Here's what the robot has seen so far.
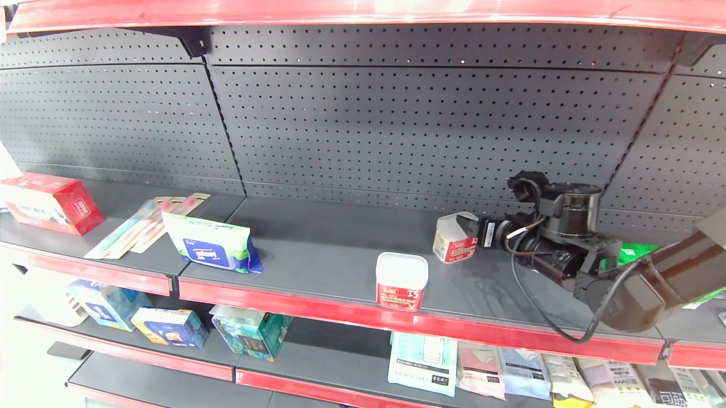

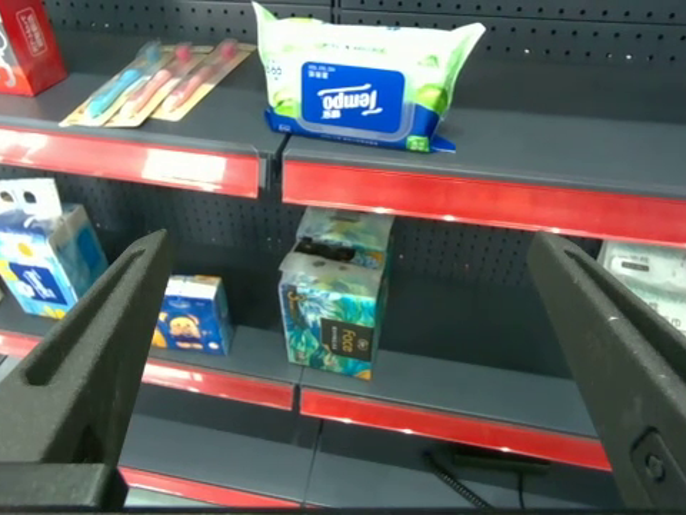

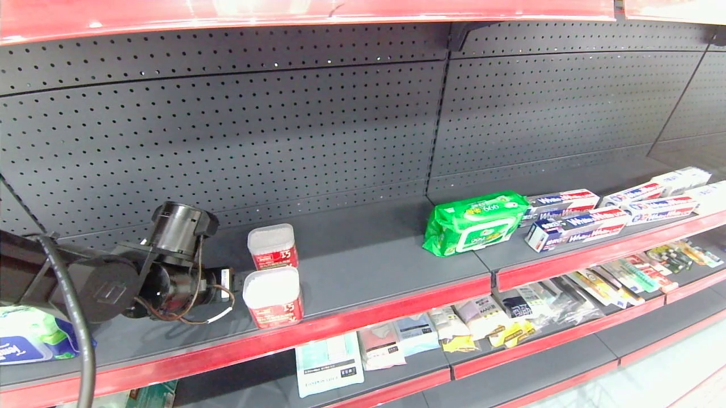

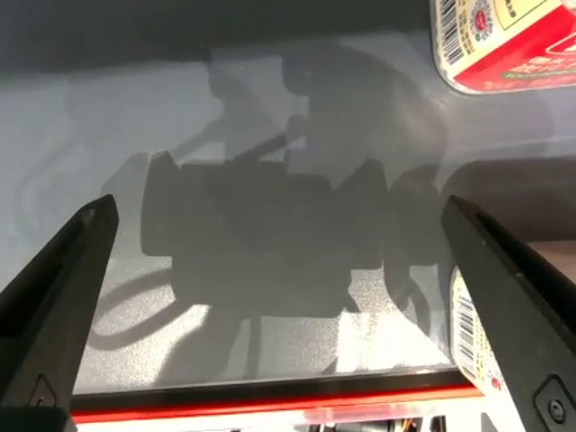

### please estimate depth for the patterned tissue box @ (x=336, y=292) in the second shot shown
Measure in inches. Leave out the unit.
23.7

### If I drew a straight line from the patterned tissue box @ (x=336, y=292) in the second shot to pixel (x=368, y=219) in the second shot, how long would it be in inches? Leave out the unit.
6.2

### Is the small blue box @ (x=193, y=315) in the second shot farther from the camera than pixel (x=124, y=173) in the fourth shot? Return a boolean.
true

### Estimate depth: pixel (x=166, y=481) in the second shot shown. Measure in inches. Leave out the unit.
37.3

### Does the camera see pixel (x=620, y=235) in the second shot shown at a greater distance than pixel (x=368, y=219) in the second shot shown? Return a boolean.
false

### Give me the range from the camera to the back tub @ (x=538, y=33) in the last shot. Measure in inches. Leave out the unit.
4.9

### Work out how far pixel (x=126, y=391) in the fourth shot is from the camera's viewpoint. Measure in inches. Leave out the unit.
6.8

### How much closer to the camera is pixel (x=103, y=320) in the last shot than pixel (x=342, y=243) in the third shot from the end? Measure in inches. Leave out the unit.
19.5

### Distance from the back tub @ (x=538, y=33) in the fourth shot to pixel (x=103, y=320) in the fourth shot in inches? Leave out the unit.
7.0

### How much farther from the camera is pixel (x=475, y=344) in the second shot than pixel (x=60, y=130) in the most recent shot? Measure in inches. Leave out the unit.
24.4

